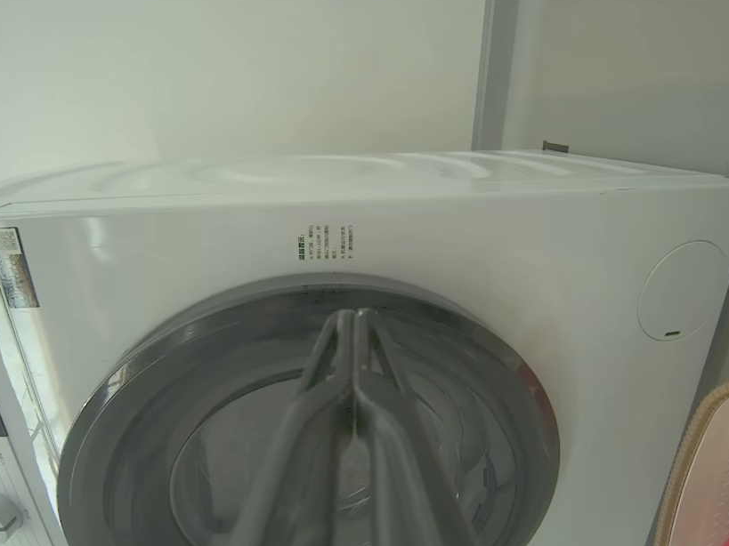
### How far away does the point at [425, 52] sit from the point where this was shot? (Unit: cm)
Approximately 93.0 cm

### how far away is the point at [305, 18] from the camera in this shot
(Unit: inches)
Approximately 34.5 in

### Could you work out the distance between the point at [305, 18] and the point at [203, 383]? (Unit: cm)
Approximately 76.3 cm

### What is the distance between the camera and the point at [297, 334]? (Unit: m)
Approximately 0.374 m

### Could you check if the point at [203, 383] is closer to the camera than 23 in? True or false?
True

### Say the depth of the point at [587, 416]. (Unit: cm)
Approximately 47.8 cm

